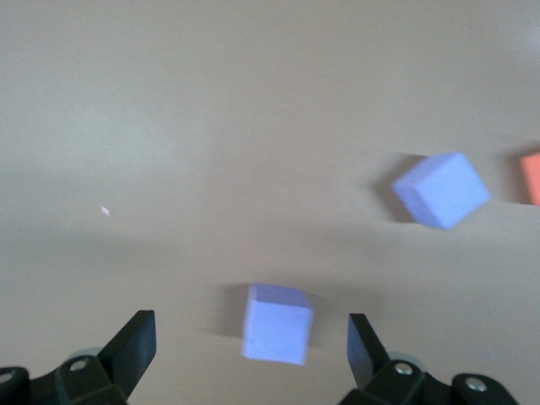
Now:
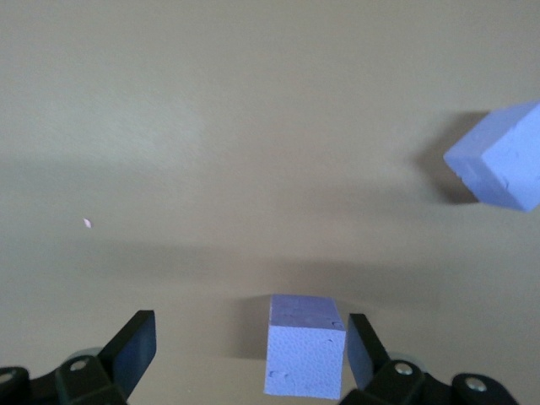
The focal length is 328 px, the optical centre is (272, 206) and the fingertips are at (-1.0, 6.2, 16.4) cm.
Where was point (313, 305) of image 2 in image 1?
[287, 292]
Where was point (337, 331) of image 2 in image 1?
[305, 309]
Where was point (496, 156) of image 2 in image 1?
[427, 188]
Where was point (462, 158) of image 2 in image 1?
[405, 187]
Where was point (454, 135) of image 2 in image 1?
[401, 170]
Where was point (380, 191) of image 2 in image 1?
[345, 207]
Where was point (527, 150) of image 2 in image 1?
[447, 186]
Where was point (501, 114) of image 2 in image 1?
[434, 158]
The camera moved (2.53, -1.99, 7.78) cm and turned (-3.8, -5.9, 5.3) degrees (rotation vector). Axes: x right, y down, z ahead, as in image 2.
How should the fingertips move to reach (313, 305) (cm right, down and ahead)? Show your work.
In image 1: (287, 292)
Lens distortion: small
Corrected for the turn = (287, 292) rotated by (3.8, 5.9, -5.3) degrees = (328, 267)
Disparity in y = 267 - 305 = -38 px
Pixels from centre = 267 - 206 = 61 px
Depth = (focal length · move down - pixels from centre · move ahead) / disparity = (328 · (-1.99) - 61 · 7.78) / (-38) = (-652.72 - 474.58) / (-38) = -1127.3 / (-38) = 29.7 cm
Right of the camera = (x - centre x) · depth / focal length = (313 - 272) · 29.7 / 328 = 3.7 cm
Down from the camera = (y - centre y) · depth / focal length = (305 - 206) · 29.7 / 328 = 9.0 cm
From the fingertips = (right, down, depth) - fingertips = (3.7, 9.0, 29.7) - (-1.0, 6.2, 16.4) = (4.7, 2.8, 13.3) cm
Between the fingers? no
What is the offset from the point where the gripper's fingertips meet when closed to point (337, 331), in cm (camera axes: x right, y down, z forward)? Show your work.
In image 1: (305, 309)
Lens distortion: small
Corrected for the turn = (305, 309) rotated by (3.8, 5.9, -5.3) degrees = (347, 282)
Disparity in y = 282 - 331 = -49 px
Pixels from centre = 282 - 206 = 76 px
Depth = (focal length · move down - pixels from centre · move ahead) / disparity = (328 · (-1.99) - 76 · 7.78) / (-49) = (-652.72 - 591.28) / (-49) = -1244 / (-49) = 25.4 cm
Right of the camera = (x - centre x) · depth / focal length = (337 - 272) · 25.4 / 328 = 5.0 cm
Down from the camera = (y - centre y) · depth / focal length = (331 - 206) · 25.4 / 328 = 9.7 cm
From the fingertips = (right, down, depth) - fingertips = (5.0, 9.7, 25.4) - (-1.0, 6.2, 16.4) = (6.0, 3.5, 9.0) cm
Between the fingers? no
